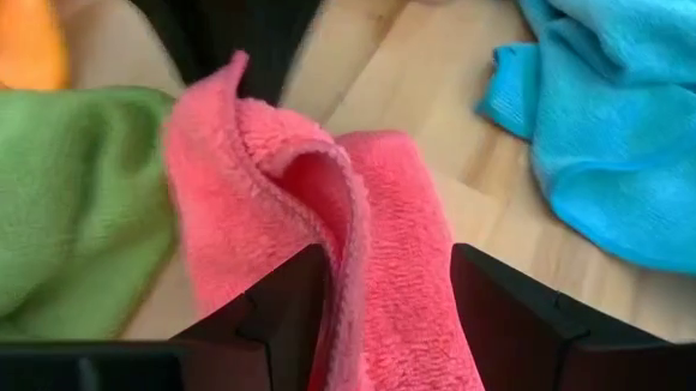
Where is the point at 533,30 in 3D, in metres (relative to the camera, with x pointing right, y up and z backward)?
(0.113, 0.101, -0.233)

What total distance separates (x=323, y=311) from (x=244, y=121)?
5.6 cm

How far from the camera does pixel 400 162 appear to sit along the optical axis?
0.520 ft

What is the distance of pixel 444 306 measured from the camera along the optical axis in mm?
138

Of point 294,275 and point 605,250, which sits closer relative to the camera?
point 294,275

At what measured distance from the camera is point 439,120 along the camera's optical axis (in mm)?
197

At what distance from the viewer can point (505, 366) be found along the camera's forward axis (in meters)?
0.077

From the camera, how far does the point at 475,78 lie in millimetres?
212

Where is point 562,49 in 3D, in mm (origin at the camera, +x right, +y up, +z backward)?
(112, 76, -199)

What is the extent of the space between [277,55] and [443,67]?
11.7 centimetres

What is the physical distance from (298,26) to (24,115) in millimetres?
90

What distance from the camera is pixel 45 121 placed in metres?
0.123

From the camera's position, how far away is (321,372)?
10.0 cm

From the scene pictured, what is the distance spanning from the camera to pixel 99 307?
13.4cm

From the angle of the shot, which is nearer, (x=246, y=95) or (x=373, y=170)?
(x=246, y=95)

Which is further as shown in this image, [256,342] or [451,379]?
[451,379]

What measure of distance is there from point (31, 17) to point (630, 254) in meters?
0.288

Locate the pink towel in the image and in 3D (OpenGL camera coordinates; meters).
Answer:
[378,250], at (0.011, -0.020, -0.143)
